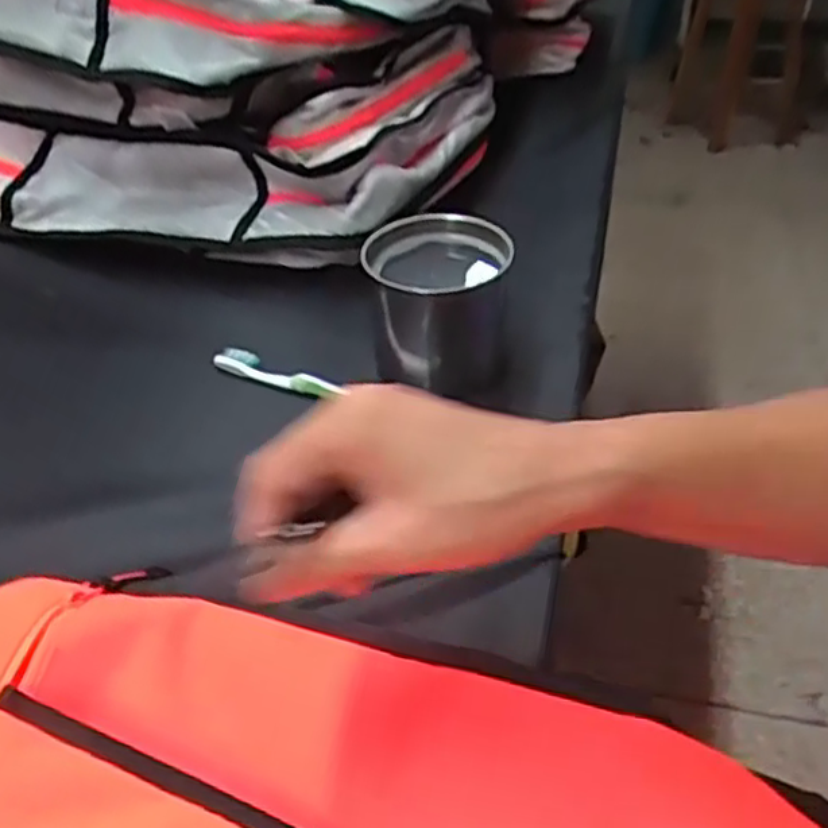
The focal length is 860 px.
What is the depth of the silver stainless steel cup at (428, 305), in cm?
63.8
